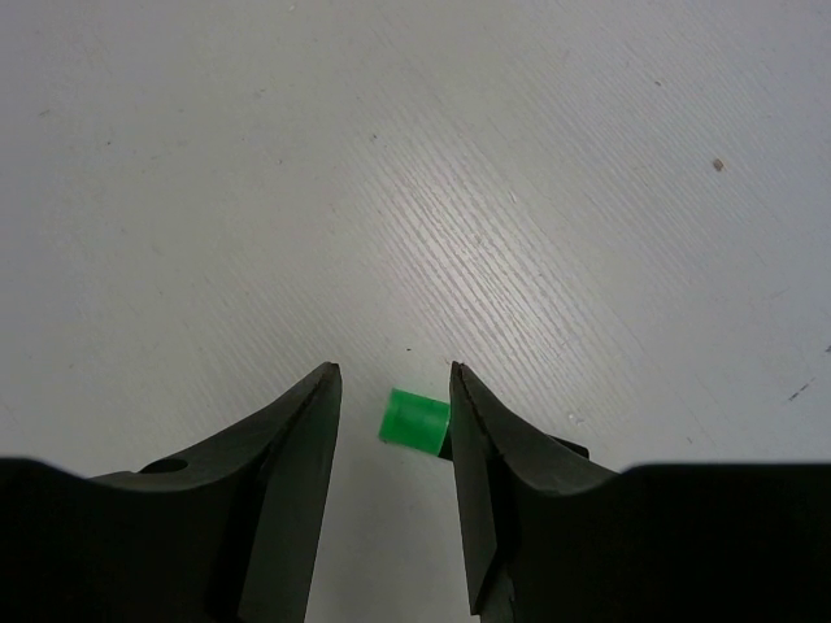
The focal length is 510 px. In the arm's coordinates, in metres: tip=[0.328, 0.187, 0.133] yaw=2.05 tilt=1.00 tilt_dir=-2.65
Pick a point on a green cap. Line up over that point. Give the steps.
Green cap: pixel (417, 421)
Going straight down, the gripper lands at: (408, 377)
Offset right in the picture ~ 0.005 m
Offset up in the picture ~ -0.022 m
Picture right, in the arm's axes = (cos(yaw), sin(yaw)) = (cos(2.05), sin(2.05)) = (-0.461, 0.887)
Picture up, in the arm's axes = (-sin(yaw), cos(yaw)) = (-0.887, -0.461)
Move = offset right * picture right + offset up * picture up = 0.005 * (-0.461, 0.887) + (-0.022) * (-0.887, -0.461) = (0.017, 0.015) m
Target = tip + move = (0.328, 0.187) + (0.017, 0.015) = (0.345, 0.202) m
Distance to move = sqrt(0.017**2 + 0.015**2) = 0.023 m
Already lined up (within 0.02 m)? 0.023 >= 0.02, so no
